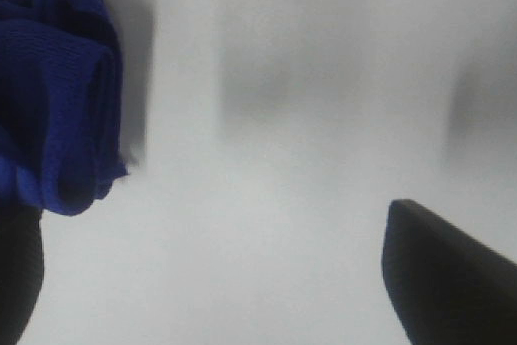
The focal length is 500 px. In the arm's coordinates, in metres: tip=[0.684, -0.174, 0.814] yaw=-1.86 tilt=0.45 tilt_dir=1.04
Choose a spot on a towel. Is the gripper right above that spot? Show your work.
Towel: pixel (6, 56)
Spot straight below the gripper: (285, 155)
Gap right in the picture: about -0.083 m
Gap up in the picture: about 0.035 m
Picture right, in the arm's axes = (cos(yaw), sin(yaw)) = (cos(-1.86), sin(-1.86)) = (-0.285, -0.958)
Picture up, in the arm's axes = (-sin(yaw), cos(yaw)) = (0.958, -0.285)
Move = gap right * picture right + gap up * picture up = -0.083 * (-0.285, -0.958) + 0.035 * (0.958, -0.285) = (0.057, 0.070) m
Target = tip + move = (0.684, -0.174) + (0.057, 0.070) = (0.741, -0.104) m
Distance to move = sqrt(0.057^2 + 0.070^2) = 0.090 m
Lined up (within 0.02 m)? 0.090 >= 0.02, so no
